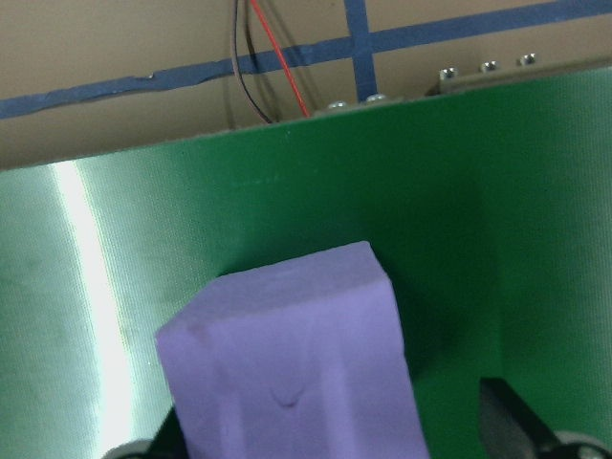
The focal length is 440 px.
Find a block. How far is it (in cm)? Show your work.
Pixel: (297, 363)
Edge pixels: (173, 397), (403, 348)
Size in the image = sqrt((403 - 173)**2 + (397 - 348)**2) = 235 px
Actual size ~ 6.2 cm
Distance from the camera = focal length * actual size / size in the image = 440 * 6.2 / 235 = 11.6 cm
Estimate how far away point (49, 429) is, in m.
0.178
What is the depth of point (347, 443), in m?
0.118
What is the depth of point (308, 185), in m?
0.160
